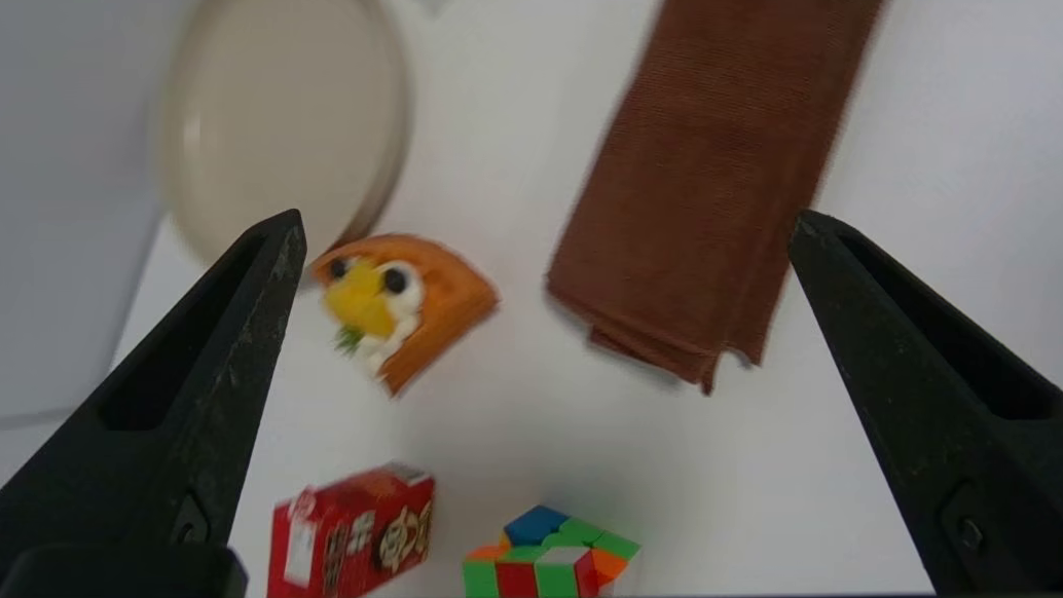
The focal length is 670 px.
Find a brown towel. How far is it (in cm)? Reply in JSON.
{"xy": [669, 258], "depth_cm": 26.8}
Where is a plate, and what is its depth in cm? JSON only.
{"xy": [281, 137], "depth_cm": 44.6}
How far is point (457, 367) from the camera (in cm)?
36.5
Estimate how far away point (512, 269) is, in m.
0.349
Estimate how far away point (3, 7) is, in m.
0.394
